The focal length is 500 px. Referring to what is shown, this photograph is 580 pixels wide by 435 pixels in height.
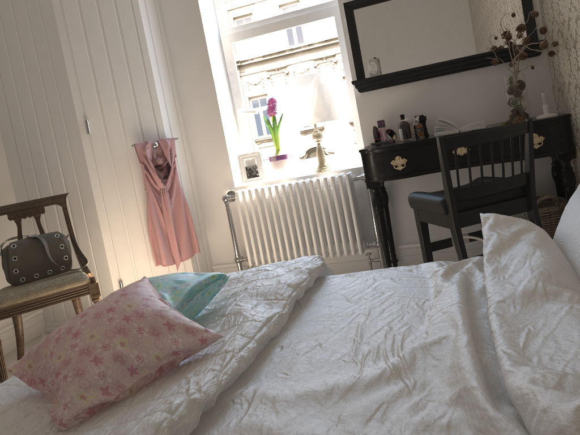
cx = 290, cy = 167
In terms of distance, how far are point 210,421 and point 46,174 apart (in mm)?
2707

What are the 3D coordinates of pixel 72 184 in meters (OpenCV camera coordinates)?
(-1.36, 0.11, 3.14)

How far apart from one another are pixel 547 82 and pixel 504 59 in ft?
0.90

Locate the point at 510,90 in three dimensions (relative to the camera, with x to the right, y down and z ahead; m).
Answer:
(1.19, -0.41, 2.70)

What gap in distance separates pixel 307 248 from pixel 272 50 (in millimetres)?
1433

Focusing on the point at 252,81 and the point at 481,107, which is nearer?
the point at 481,107

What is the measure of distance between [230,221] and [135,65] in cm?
121

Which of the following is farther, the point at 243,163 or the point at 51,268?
the point at 243,163

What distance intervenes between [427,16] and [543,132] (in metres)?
0.99

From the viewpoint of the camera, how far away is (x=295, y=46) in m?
3.54

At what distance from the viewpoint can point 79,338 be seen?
1075 millimetres

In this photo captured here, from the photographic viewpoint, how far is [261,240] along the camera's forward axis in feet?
11.1

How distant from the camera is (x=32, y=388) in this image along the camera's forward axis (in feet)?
3.86

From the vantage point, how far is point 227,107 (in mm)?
3623

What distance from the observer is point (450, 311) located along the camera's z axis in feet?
3.65

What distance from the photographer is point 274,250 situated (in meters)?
3.31

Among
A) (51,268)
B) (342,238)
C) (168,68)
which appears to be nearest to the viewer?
(51,268)

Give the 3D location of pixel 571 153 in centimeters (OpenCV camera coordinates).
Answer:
(145, -7, 257)

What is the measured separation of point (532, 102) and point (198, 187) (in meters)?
2.25

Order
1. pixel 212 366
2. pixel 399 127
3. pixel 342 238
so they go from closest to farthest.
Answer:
pixel 212 366, pixel 399 127, pixel 342 238

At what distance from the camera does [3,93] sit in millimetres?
3216

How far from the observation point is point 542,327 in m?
0.93
